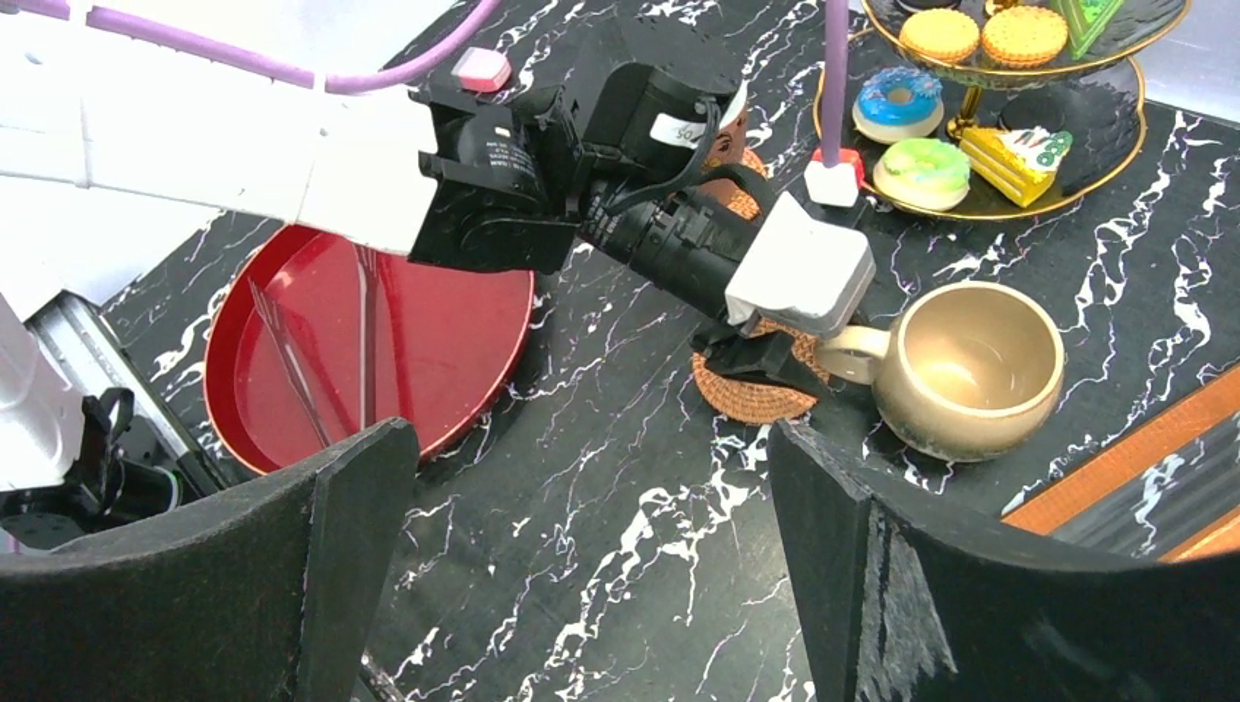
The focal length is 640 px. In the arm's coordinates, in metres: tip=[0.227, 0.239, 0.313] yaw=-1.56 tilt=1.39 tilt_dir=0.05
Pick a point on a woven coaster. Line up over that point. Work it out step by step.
Woven coaster: at (750, 402)
Where the gripper would land: (708, 607)
Gap right in the picture ≈ 0.041 m
Gap up in the picture ≈ 0.135 m
Picture right, in the arm's axes = (cos(yaw), sin(yaw)) = (cos(-1.56), sin(-1.56)) = (0.011, -1.000)
Picture up, in the arm's axes = (-sin(yaw), cos(yaw)) = (1.000, 0.011)
Move = gap right × picture right + gap up × picture up = 0.041 × (0.011, -1.000) + 0.135 × (1.000, 0.011) = (0.135, -0.040) m
New position = tip + move = (0.227, 0.239) + (0.135, -0.040) = (0.362, 0.199) m
Distance to move = √(0.135² + (-0.040)²) = 0.141 m
Lined up already (within 0.02 m)? 0.141 ≥ 0.02, so no
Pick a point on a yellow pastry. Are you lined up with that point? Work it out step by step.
Yellow pastry: at (1027, 29)
Where the gripper would land: (708, 607)
Gap right in the picture ≈ 0.242 m
Gap up in the picture ≈ 0.318 m
Picture right, in the arm's axes = (cos(yaw), sin(yaw)) = (cos(-1.56), sin(-1.56)) = (0.011, -1.000)
Picture up, in the arm's axes = (-sin(yaw), cos(yaw)) = (1.000, 0.011)
Move = gap right × picture right + gap up × picture up = 0.242 × (0.011, -1.000) + 0.318 × (1.000, 0.011) = (0.321, -0.239) m
New position = tip + move = (0.227, 0.239) + (0.321, -0.239) = (0.548, 0.000) m
Distance to move = √(0.321² + (-0.239)²) = 0.400 m
Lined up (within 0.02 m)? 0.400 ≥ 0.02, so no
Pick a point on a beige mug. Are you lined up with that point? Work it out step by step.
Beige mug: at (962, 369)
Where the gripper would land: (708, 607)
Gap right in the picture ≈ 0.183 m
Gap up in the picture ≈ 0.138 m
Picture right, in the arm's axes = (cos(yaw), sin(yaw)) = (cos(-1.56), sin(-1.56)) = (0.011, -1.000)
Picture up, in the arm's axes = (-sin(yaw), cos(yaw)) = (1.000, 0.011)
Move = gap right × picture right + gap up × picture up = 0.183 × (0.011, -1.000) + 0.138 × (1.000, 0.011) = (0.140, -0.181) m
New position = tip + move = (0.227, 0.239) + (0.140, -0.181) = (0.367, 0.058) m
Distance to move = √(0.140² + (-0.181)²) = 0.229 m
Lined up (within 0.02 m)? 0.229 ≥ 0.02, so no
